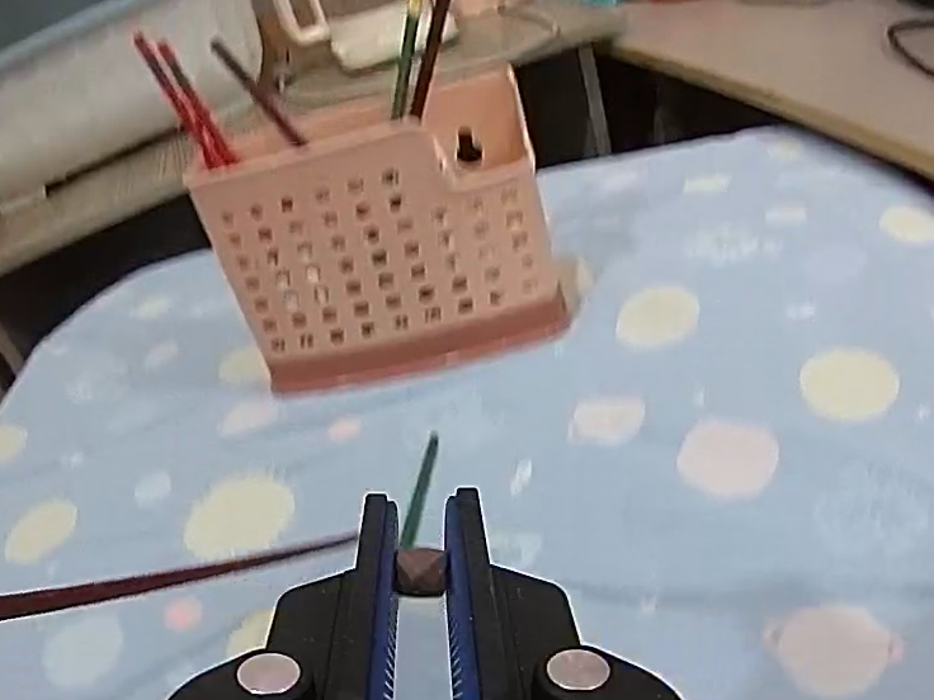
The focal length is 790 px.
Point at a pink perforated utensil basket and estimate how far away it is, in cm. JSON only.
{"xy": [372, 255], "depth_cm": 43.0}
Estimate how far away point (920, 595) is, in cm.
24.5
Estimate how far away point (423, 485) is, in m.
0.380
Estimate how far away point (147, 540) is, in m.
0.395
